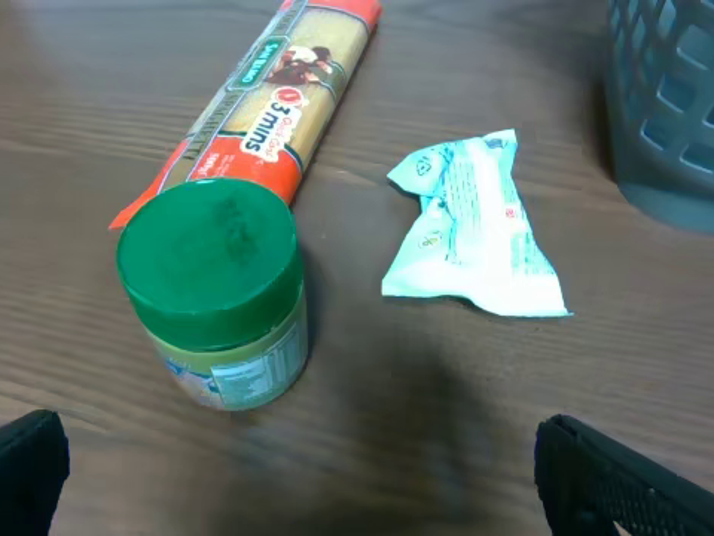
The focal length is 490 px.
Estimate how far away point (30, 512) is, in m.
0.085
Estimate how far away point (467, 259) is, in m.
0.222
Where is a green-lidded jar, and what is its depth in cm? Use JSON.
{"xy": [208, 247], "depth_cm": 17.1}
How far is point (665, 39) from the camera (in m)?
0.228
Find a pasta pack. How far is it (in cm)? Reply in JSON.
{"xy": [255, 134], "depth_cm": 28.8}
